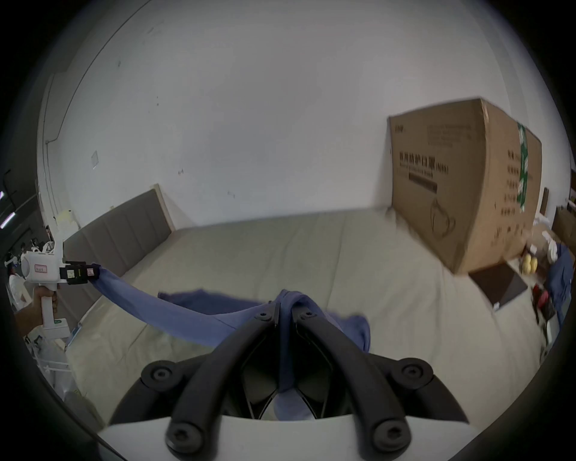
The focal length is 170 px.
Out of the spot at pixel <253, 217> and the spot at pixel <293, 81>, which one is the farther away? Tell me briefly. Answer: Farther: the spot at pixel <253, 217>
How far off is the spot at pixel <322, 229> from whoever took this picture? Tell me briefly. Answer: The spot at pixel <322, 229> sits about 71.0 cm away.
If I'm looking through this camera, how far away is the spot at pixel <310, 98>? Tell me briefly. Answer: That's 68.0 cm.
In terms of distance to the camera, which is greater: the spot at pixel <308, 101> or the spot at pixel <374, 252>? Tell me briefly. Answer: The spot at pixel <308, 101> is deeper.
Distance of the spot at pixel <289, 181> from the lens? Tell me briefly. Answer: It's about 90.6 cm away.
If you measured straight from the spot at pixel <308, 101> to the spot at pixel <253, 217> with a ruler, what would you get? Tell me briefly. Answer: About 73.3 cm apart.
